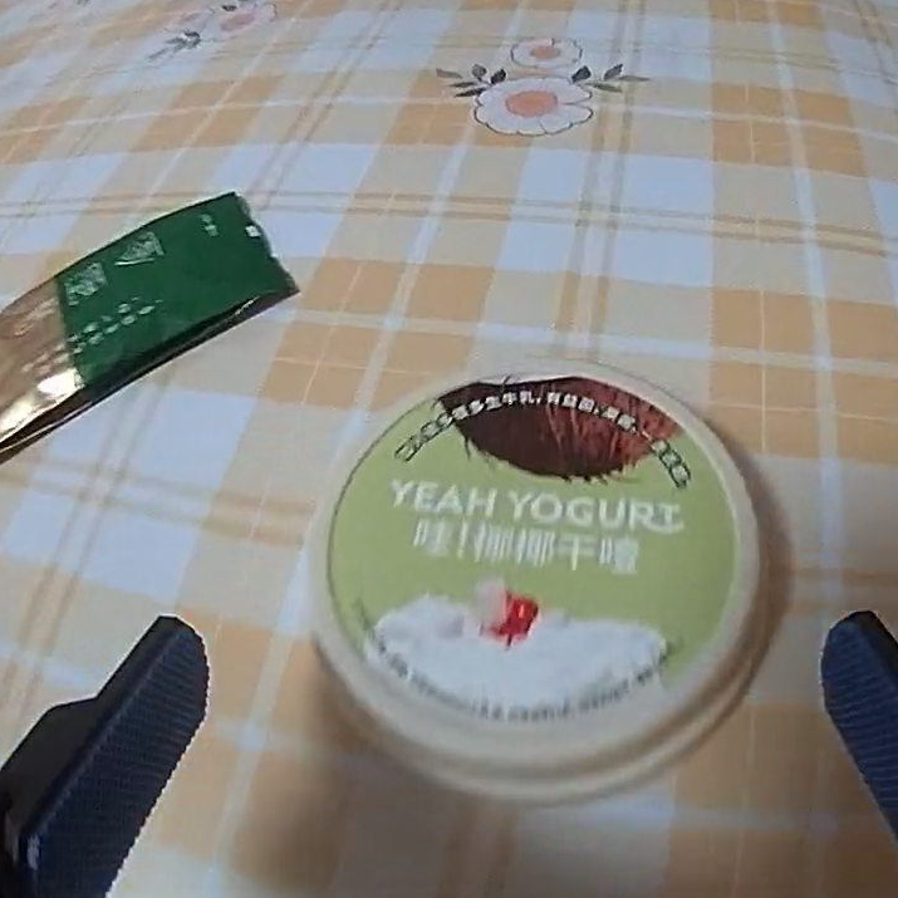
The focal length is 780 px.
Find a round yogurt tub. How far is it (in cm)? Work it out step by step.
Location: (533, 567)
Edges: (313, 604), (757, 558)
Size in the image = √((757 − 313)² + (604 − 558)²) = 446 px
Actual size ≈ 7.7 cm
Distance = focal length × actual size / size in the image = 780 × 7.7 / 446 = 13.5 cm
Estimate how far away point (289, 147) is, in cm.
24.0
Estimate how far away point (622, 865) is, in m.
0.113
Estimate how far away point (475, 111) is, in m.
0.244
